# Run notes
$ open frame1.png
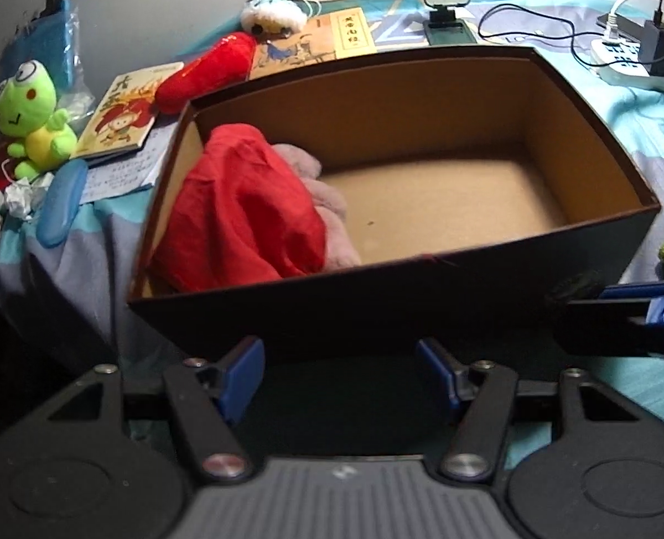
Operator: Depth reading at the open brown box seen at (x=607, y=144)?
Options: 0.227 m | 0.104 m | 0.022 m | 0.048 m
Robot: 0.227 m
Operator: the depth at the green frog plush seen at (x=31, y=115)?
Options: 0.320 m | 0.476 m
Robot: 0.476 m
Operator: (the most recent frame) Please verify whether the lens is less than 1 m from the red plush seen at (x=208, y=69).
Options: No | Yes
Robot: Yes
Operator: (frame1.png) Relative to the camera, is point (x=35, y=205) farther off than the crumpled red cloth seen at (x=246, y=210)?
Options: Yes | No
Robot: Yes
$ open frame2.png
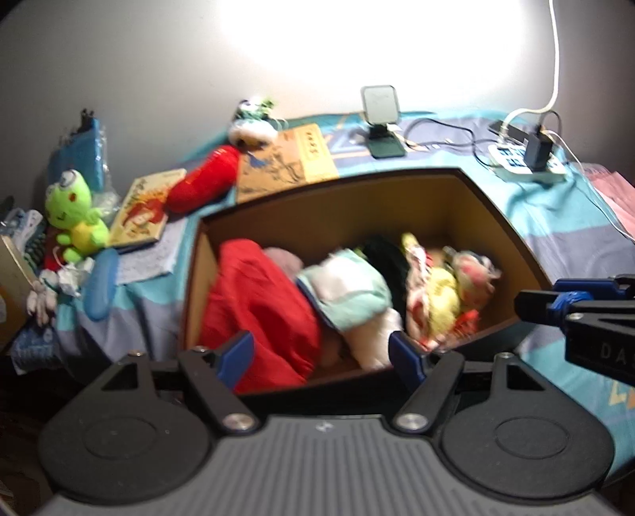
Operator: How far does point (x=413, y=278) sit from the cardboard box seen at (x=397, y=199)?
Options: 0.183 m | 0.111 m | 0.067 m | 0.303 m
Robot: 0.111 m
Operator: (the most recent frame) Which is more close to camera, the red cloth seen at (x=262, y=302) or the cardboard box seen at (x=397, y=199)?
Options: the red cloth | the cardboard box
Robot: the red cloth
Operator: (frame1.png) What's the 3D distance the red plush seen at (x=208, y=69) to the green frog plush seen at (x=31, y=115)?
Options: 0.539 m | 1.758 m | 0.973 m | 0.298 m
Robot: 0.298 m
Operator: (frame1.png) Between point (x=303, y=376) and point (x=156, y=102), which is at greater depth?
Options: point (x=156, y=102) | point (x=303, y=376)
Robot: point (x=156, y=102)
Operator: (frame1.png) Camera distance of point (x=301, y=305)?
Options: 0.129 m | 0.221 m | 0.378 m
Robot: 0.221 m
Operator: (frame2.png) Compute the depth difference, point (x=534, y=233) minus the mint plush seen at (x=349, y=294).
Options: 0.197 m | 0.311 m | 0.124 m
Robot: 0.124 m
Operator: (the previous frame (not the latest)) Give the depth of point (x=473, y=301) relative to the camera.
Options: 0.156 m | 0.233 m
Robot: 0.233 m
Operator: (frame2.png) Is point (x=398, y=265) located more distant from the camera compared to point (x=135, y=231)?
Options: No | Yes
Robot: No
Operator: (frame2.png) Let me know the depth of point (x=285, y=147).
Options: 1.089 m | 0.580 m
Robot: 0.580 m
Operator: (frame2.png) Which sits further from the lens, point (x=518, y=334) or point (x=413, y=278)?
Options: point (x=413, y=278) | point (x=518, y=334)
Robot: point (x=413, y=278)
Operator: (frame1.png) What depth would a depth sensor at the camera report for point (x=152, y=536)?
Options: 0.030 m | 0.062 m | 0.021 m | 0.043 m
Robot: 0.043 m
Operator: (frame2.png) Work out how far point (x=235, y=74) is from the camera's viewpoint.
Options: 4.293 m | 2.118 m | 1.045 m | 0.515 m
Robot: 0.515 m
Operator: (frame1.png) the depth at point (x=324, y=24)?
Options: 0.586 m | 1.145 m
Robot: 0.586 m
